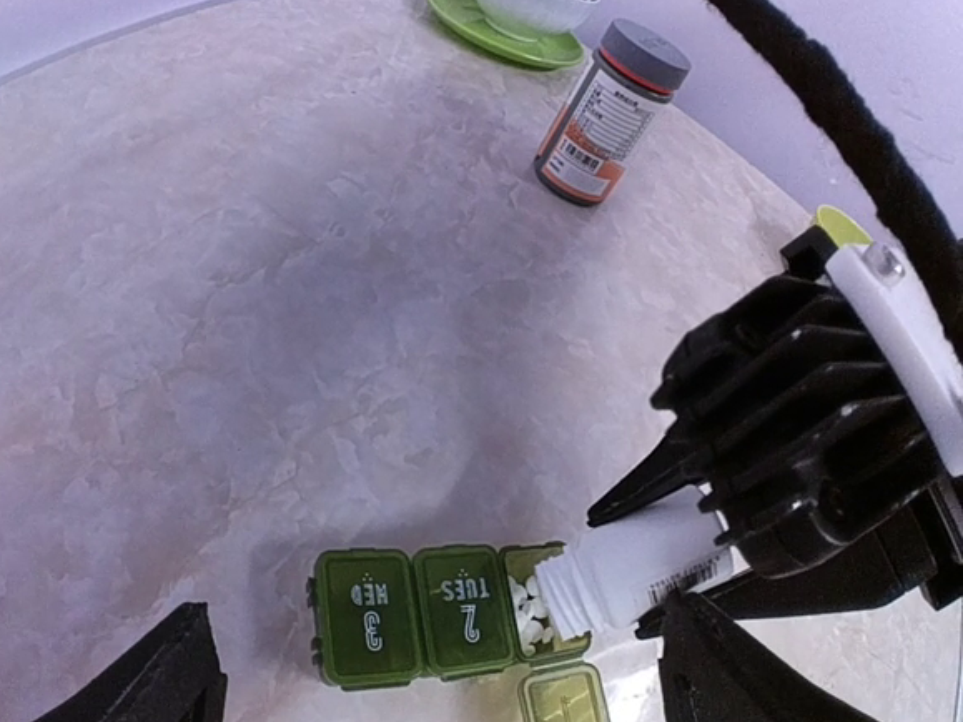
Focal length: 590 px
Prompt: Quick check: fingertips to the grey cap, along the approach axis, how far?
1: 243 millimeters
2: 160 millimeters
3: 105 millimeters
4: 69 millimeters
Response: 1

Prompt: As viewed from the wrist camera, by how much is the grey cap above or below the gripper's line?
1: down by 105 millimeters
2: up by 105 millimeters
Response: 2

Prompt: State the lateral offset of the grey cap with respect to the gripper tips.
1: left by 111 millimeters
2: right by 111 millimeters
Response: 2

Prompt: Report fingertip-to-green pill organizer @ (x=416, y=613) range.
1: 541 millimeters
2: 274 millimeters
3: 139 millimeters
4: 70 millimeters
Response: 4

